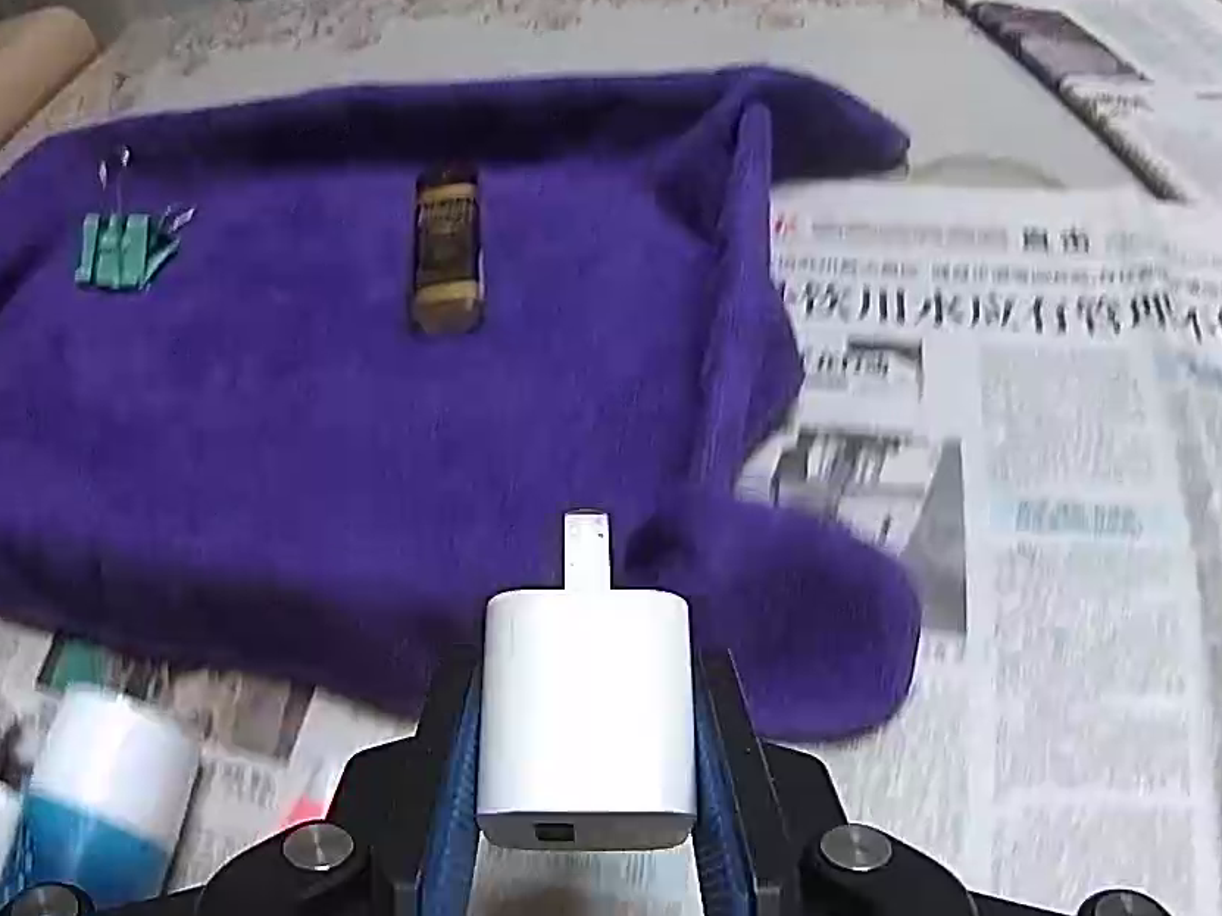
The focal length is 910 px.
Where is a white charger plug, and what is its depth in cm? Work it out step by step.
Location: (587, 724)
Edges: (483, 680), (693, 680)
Apparent span = 693 - 483 = 210 px
Real span ≈ 2.5 cm
Distance from the camera = focal length * real span / apparent span = 910 * 2.5 / 210 = 10.8 cm
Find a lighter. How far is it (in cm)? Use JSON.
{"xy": [447, 253], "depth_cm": 28.1}
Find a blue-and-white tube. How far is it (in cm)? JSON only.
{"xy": [99, 804], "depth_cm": 15.6}
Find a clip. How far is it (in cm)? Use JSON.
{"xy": [121, 250], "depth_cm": 31.5}
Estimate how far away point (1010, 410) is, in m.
0.23
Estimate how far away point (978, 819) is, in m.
0.16
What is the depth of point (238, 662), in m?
0.20
